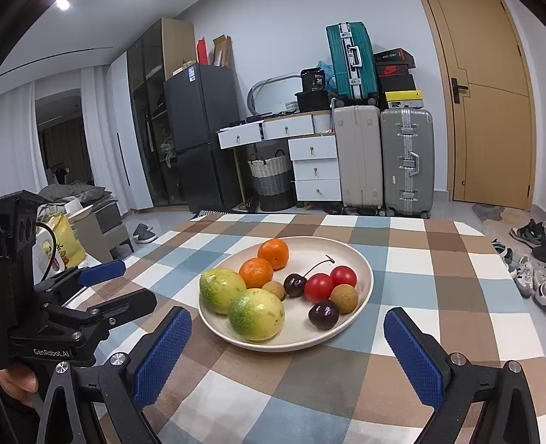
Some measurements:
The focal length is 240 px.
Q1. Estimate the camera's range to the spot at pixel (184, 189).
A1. Approximately 2.29 metres.

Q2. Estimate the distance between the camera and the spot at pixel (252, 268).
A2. Approximately 0.26 metres.

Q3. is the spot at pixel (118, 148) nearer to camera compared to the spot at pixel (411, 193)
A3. No.

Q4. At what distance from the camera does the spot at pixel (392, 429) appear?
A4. Approximately 0.09 metres.

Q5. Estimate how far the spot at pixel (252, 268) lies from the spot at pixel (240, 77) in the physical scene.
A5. Approximately 2.32 metres.

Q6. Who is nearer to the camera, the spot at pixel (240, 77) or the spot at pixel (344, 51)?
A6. The spot at pixel (344, 51).

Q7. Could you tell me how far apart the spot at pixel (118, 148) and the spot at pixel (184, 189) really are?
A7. Approximately 1.56 metres.

